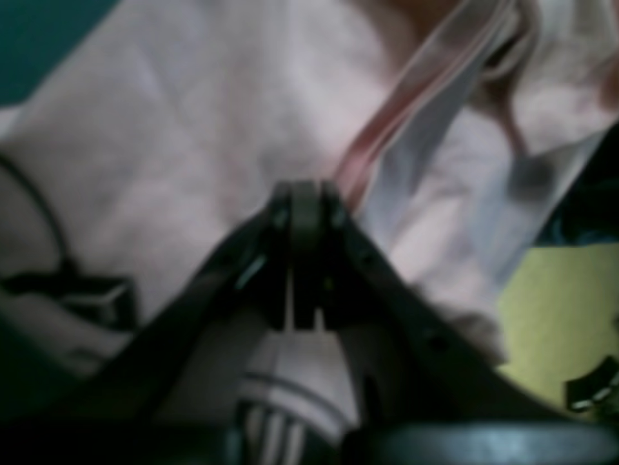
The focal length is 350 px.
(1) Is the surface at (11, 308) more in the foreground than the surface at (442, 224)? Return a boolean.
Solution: true
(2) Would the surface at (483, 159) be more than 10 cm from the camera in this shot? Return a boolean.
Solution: true
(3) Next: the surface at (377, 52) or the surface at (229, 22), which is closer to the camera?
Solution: the surface at (229, 22)
